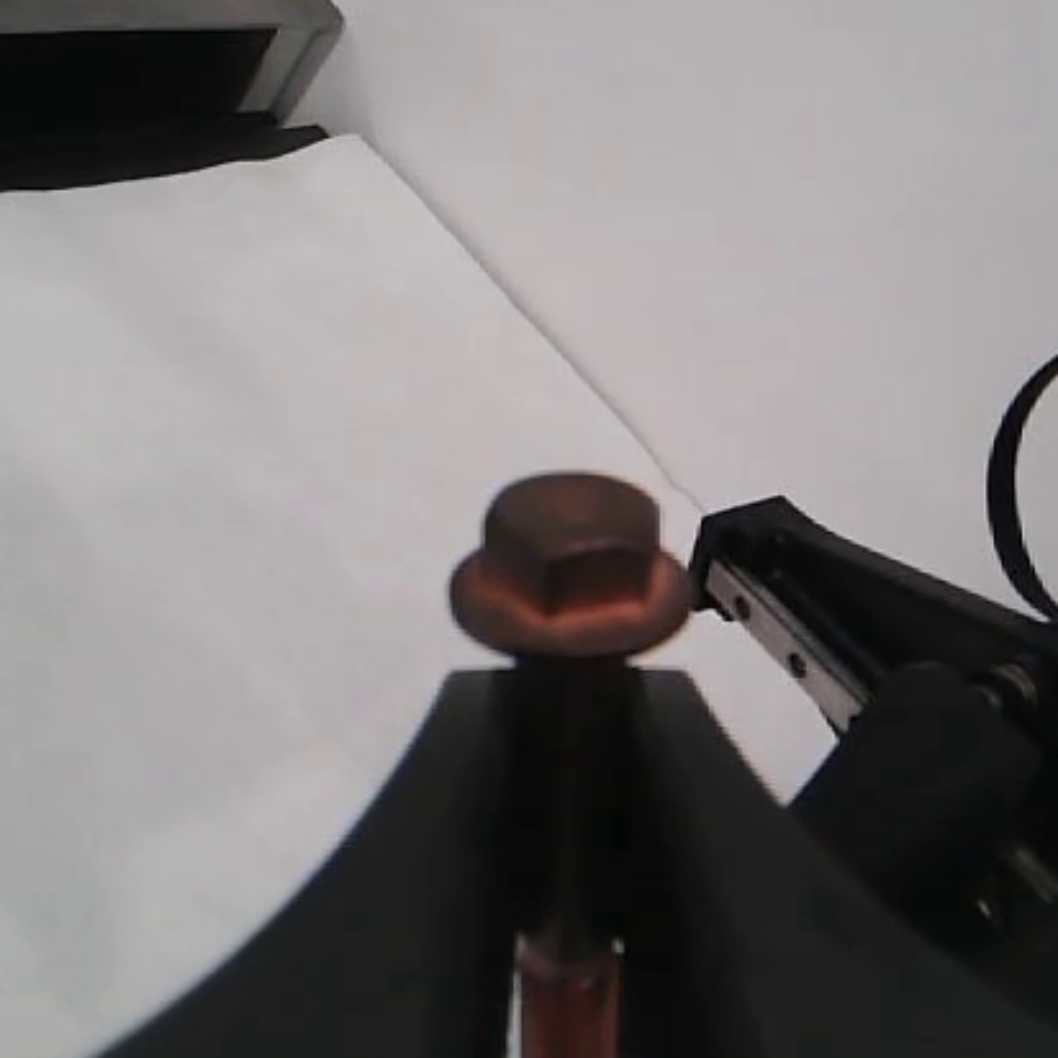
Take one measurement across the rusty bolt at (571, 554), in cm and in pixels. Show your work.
Physical size ≈ 1.5 cm
Opposite edges: (571, 473), (571, 656)
Apparent size = 656 - 473 = 183 px
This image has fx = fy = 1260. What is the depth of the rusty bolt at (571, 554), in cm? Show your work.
Distance = focal length * physical size / apparent size = 1260 * 1.5 / 183 = 10.3 cm
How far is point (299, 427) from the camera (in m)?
0.651
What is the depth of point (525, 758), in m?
0.102
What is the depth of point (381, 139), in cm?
86.1
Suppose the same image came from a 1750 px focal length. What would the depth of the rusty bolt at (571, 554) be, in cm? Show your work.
Distance = focal length * physical size / apparent size = 1750 * 1.5 / 183 = 14.3 cm
